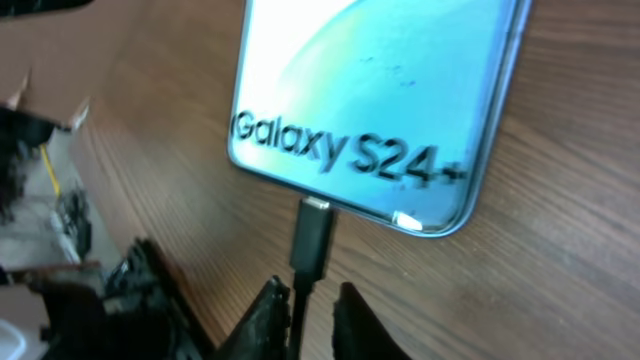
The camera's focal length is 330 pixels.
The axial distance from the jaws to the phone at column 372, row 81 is 0.6cm.
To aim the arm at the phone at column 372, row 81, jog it 1.3cm to the right and 6.0cm up.
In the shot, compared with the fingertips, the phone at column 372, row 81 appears higher.
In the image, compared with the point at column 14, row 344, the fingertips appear higher.
